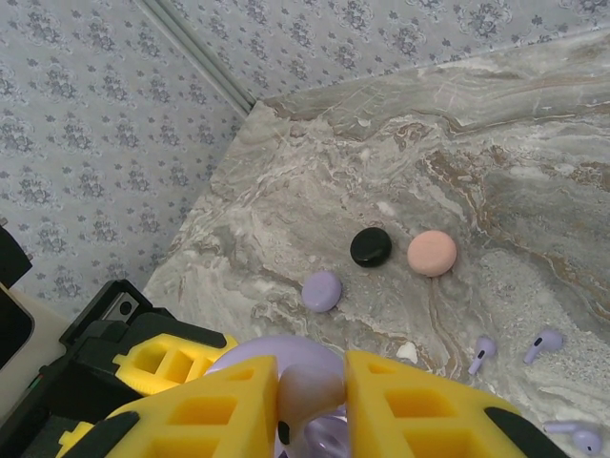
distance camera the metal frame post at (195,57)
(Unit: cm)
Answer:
78 cm
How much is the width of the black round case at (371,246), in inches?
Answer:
2 in
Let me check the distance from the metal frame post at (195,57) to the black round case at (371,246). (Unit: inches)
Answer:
24 in
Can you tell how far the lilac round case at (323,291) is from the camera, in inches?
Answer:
17 in
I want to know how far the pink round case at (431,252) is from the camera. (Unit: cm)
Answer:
37 cm
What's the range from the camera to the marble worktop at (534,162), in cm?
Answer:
38 cm
